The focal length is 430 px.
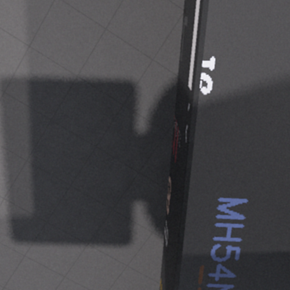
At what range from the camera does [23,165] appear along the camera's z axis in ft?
0.363

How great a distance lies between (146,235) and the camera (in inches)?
4.66

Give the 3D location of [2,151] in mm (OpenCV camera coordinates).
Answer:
(-37, 2, 109)

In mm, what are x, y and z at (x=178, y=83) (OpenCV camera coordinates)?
(8, -14, 102)

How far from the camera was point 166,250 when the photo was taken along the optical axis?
0.354 ft

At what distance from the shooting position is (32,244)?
0.390 ft

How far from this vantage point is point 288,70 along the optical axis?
7.4cm

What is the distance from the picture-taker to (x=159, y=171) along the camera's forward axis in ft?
0.367

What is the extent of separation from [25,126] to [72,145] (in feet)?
0.041

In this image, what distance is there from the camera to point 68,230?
0.117 m

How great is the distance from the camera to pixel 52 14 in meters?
0.098

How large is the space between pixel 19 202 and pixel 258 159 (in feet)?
0.217

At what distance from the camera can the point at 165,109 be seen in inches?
4.19

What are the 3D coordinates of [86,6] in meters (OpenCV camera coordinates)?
(-0.013, -0.032, 0.098)

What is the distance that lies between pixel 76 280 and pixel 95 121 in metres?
0.049
